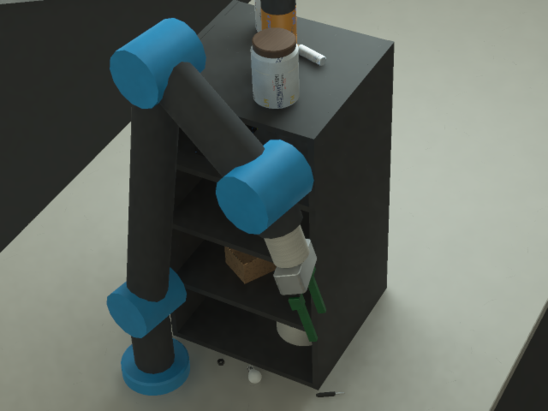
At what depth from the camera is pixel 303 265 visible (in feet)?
6.700

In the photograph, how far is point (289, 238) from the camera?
200.6 centimetres

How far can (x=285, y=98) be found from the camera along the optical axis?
218.3 cm

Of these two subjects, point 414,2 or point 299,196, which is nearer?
point 299,196

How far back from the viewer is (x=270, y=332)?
2636mm

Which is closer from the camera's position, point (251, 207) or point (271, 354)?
point (251, 207)

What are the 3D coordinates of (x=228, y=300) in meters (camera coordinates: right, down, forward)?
(-0.087, 0.181, 2.502)

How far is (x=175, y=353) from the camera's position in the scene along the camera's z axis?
8.435ft

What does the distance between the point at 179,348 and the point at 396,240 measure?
56.4 centimetres

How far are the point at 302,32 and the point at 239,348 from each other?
65.0 centimetres

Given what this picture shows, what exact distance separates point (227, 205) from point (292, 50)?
1.038 ft

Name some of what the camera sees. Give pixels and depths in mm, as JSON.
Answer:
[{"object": "marker", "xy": [311, 55], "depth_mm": 2292}, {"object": "bulb", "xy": [253, 375], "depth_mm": 2535}]

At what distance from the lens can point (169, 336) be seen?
2.499m

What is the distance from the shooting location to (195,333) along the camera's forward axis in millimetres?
2641

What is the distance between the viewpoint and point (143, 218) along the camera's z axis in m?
2.238

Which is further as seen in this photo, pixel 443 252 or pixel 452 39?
pixel 452 39

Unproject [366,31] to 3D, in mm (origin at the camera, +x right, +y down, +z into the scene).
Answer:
(243, -460, 3475)

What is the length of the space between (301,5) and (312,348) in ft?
4.535
